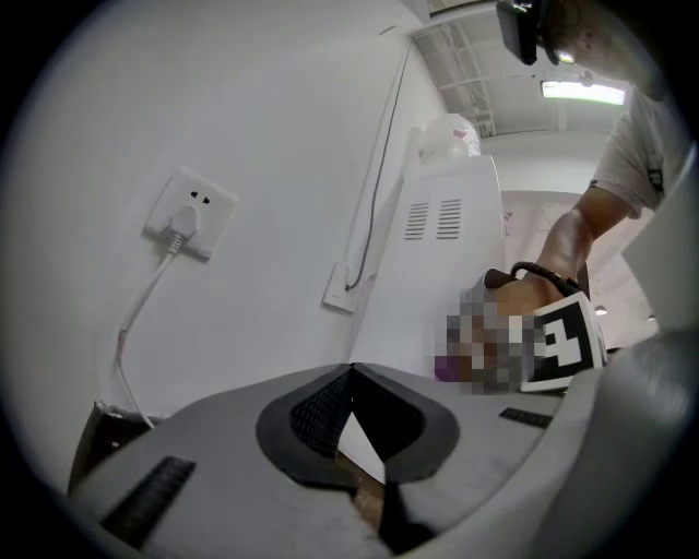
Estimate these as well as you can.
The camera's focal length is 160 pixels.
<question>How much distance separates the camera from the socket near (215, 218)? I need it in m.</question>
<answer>The camera is separated from the socket near (215, 218) by 0.160 meters.</answer>
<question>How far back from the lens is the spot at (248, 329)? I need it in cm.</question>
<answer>The spot at (248, 329) has a depth from the camera of 20.8 centimeters.</answer>
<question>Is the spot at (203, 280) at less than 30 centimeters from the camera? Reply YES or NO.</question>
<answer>YES</answer>
